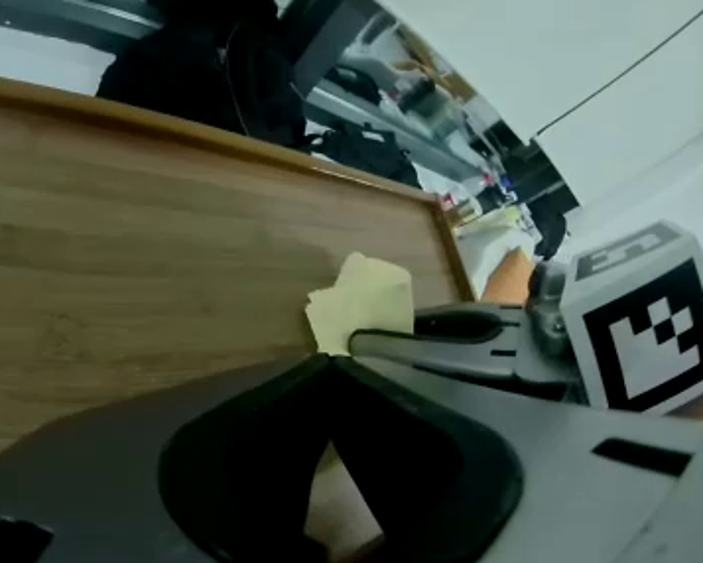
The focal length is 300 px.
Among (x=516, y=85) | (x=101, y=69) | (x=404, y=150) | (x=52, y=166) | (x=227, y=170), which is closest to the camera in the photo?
(x=52, y=166)

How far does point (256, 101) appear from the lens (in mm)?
474

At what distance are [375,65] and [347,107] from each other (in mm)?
488

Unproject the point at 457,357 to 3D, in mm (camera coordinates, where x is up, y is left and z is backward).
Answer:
(-41, -55, -156)

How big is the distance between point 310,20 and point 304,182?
0.524 metres

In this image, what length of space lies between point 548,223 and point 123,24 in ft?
7.963

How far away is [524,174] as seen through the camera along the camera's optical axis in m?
1.608

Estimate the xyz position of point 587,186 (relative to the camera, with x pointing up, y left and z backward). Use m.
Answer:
(0.531, -1.524, -1.582)

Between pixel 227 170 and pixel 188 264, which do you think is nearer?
pixel 188 264

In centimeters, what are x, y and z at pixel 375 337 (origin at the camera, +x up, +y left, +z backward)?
(-3.4, -1.4, -18.5)

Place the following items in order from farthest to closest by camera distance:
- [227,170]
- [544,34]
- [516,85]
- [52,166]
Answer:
[516,85] > [544,34] > [227,170] > [52,166]

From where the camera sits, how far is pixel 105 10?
1.062ft

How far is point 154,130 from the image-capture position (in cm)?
13.8

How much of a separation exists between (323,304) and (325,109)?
0.711m

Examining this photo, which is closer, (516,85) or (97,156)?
(97,156)

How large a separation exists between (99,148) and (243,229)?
9.9 cm

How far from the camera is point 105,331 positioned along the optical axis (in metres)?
0.114

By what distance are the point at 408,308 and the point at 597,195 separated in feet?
8.301

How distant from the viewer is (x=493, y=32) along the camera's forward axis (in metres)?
0.468

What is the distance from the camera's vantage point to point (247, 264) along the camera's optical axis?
173 mm

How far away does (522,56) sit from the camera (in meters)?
0.543

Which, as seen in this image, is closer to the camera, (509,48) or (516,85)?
(509,48)

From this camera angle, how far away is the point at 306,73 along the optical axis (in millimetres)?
529
